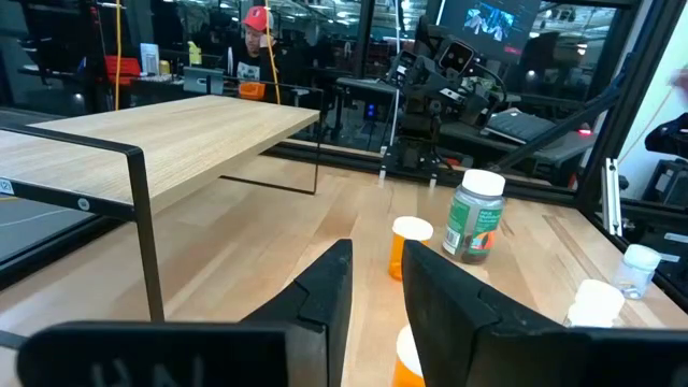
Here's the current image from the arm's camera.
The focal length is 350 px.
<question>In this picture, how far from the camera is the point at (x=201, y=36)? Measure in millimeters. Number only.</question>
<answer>2513</answer>
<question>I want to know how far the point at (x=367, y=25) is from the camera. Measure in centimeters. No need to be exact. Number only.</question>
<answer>173</answer>
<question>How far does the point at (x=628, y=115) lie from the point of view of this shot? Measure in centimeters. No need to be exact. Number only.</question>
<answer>68</answer>
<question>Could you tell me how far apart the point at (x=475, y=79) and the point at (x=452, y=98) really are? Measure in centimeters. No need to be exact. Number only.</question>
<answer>6</answer>
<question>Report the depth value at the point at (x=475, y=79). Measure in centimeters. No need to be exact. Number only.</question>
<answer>58</answer>
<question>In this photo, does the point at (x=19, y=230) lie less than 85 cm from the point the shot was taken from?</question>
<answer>yes</answer>
